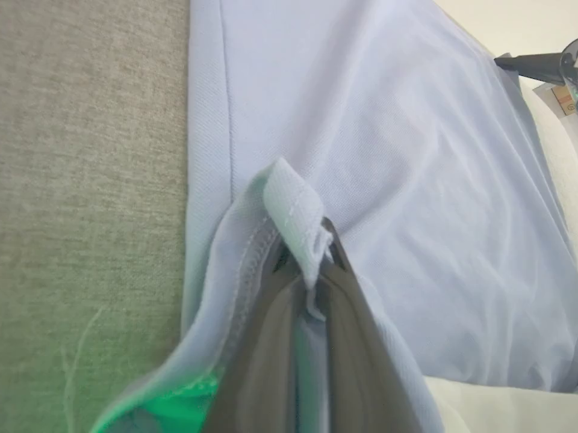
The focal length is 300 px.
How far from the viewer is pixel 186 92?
11.7 cm

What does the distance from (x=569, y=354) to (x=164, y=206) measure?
0.335 m

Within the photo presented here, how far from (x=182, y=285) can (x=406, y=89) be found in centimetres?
17.7

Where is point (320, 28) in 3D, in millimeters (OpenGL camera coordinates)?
(18, 109, -163)

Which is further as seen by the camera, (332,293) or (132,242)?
(132,242)

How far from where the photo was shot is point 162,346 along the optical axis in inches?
3.94

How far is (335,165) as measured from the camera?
144 millimetres

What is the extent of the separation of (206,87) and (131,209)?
2.29 inches

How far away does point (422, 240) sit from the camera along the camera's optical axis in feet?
0.520

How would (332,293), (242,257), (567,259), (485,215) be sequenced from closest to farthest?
1. (332,293)
2. (242,257)
3. (485,215)
4. (567,259)

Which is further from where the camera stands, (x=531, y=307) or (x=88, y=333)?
(x=531, y=307)

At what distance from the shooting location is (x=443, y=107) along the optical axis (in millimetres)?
206

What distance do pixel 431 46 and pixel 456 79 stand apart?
0.033 meters

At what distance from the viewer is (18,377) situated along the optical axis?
8.1 centimetres

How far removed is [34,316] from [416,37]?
27.4 centimetres

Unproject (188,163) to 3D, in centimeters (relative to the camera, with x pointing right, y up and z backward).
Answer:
(-3.9, 2.1, -11.3)

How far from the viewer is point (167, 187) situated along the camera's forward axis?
108 millimetres

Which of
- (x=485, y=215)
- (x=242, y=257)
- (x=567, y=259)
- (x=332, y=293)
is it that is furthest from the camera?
(x=567, y=259)

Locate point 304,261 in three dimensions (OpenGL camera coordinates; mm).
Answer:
(4, -12, -77)

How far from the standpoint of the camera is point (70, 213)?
0.092 m

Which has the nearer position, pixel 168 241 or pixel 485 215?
pixel 168 241

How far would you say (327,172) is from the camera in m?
0.141

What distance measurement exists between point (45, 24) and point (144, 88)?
3.6cm
